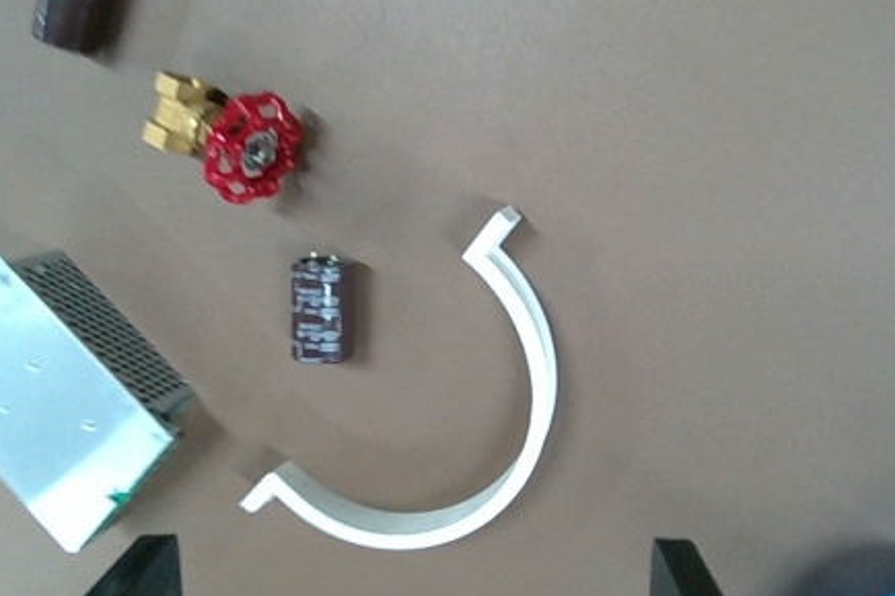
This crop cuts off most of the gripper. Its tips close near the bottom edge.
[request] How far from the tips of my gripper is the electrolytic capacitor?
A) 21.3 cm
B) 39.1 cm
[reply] A)
